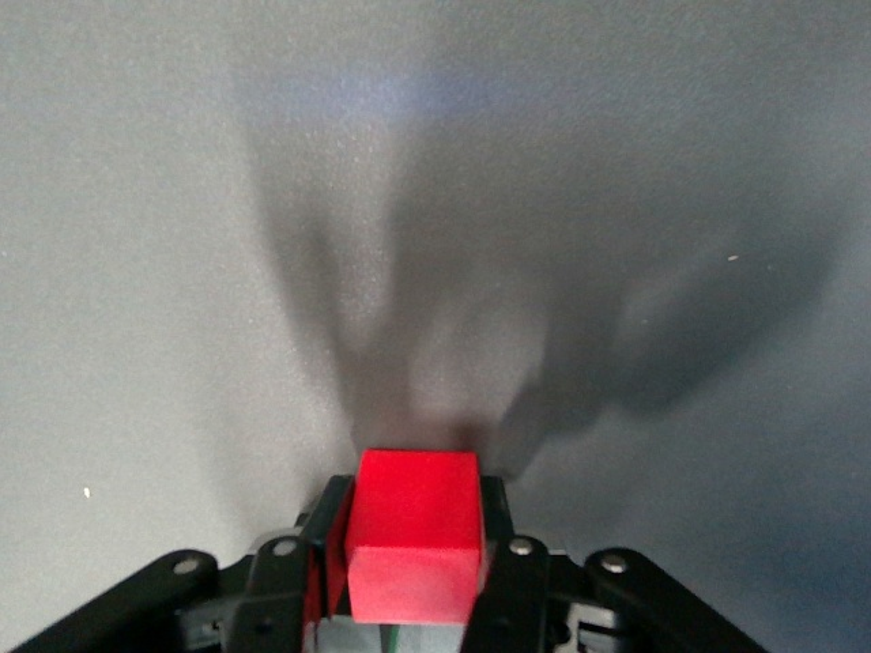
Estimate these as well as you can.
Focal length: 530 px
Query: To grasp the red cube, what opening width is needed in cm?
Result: 3.4
